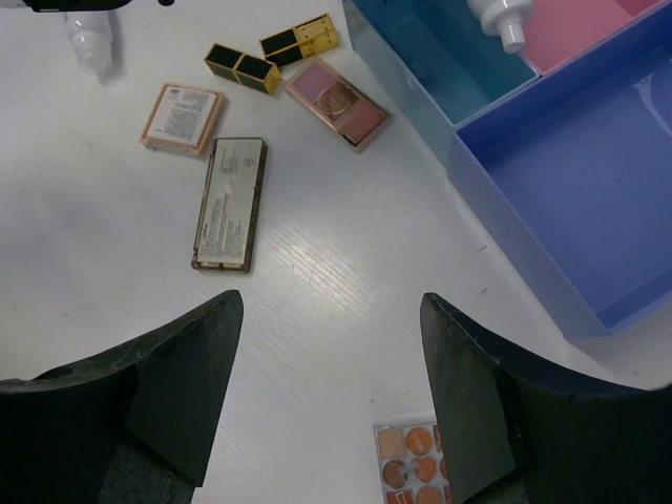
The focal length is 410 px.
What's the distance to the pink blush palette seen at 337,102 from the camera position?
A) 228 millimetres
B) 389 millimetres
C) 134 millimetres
B) 389 millimetres
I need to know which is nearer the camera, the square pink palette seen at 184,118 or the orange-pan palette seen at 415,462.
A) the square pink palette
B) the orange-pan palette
B) the orange-pan palette
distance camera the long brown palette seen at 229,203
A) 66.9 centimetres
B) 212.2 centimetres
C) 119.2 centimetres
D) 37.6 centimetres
D) 37.6 centimetres
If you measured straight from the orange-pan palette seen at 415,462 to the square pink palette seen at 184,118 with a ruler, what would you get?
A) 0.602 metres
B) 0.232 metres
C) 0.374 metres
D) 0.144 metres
C) 0.374 metres
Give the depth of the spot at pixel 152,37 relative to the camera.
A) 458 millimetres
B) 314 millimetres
A) 458 millimetres
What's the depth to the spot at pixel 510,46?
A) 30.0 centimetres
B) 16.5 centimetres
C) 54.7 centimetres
A) 30.0 centimetres
